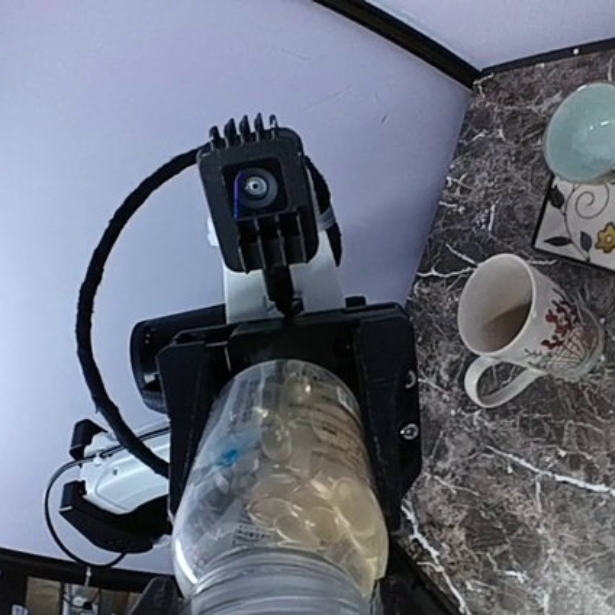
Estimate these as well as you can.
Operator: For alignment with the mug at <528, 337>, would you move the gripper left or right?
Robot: Right.
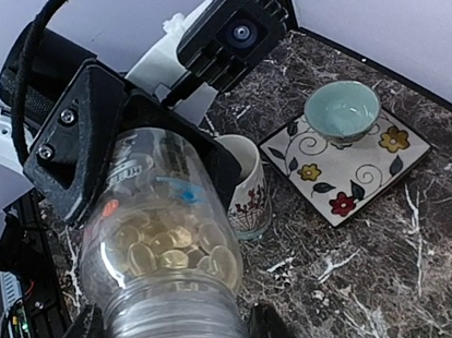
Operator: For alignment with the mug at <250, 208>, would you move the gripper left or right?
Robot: Right.
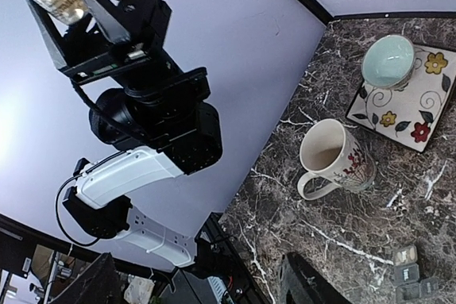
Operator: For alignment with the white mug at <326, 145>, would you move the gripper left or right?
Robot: Right.
